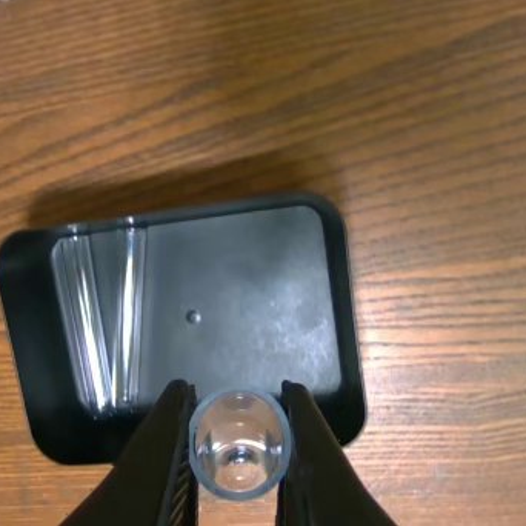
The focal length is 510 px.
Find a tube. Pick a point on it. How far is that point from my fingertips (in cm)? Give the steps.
Where the fingertips would meet: pixel (239, 410), depth ≈ 9.9 cm
Tube: pixel (240, 451), depth ≈ 8.2 cm
Ahead = object depth − fingertip depth = 8.2 − 9.9 = -1.7 cm
Right of the fingertips ≈ 0.0 cm
Down from the fingertips ≈ 0.2 cm
Straight-line distance = √(ahead² + right² + down²) = √((-1.7)² + 0.0² + 0.2²) = 1.7 cm
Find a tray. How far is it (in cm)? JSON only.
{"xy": [256, 282], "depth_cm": 28.7}
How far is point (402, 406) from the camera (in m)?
0.29
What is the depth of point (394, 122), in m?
0.27
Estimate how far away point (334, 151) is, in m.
0.27
